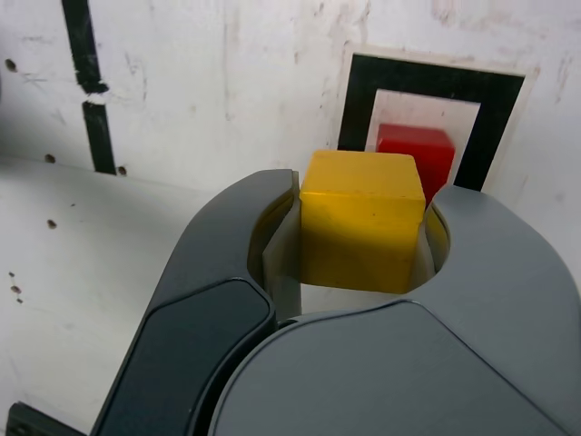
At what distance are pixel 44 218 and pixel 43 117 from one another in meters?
0.097

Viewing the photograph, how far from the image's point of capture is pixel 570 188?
21.5 centimetres

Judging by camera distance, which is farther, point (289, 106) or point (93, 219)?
point (93, 219)

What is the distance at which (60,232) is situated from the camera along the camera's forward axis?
32.2cm

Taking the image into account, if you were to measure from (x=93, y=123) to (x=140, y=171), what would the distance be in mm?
48

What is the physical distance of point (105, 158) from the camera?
275 millimetres

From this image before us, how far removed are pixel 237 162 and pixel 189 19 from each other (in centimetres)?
9.3

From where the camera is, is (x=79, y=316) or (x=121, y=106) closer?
(x=121, y=106)

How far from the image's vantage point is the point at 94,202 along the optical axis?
297 millimetres

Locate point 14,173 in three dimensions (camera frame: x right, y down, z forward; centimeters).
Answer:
(-23.4, -3.9, 30.1)

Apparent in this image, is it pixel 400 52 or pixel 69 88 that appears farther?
pixel 69 88

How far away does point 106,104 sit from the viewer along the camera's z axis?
253 mm

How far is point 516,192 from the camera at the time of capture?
0.222m

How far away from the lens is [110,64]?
23.9cm

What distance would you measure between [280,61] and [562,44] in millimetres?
150

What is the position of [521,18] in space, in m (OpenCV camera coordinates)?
(0.121, -0.103, 0.181)

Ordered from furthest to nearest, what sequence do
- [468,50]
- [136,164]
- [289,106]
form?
[136,164] > [289,106] > [468,50]

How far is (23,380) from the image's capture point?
453 mm

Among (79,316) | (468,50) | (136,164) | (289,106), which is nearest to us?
(468,50)

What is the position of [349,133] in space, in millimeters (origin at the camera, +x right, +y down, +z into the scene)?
(39, -55, 227)

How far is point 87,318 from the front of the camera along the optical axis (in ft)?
1.215

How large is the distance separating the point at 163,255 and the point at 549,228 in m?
0.291

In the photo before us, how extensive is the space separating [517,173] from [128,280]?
1.067 feet
